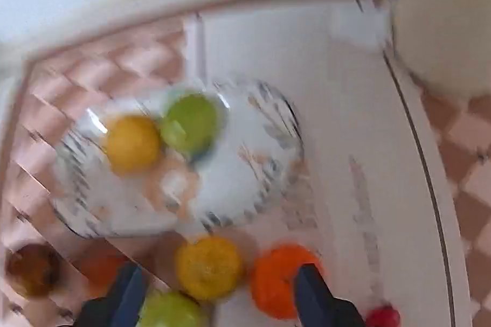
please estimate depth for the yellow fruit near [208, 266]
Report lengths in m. roughly 0.256 m
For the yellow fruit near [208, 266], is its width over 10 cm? no
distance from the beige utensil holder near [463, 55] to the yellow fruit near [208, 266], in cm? roughly 32.0 cm
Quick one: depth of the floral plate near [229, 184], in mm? roughly 321 mm
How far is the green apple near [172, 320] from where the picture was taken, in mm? roughly 251 mm
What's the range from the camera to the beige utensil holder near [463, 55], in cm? roughly 24.8 cm
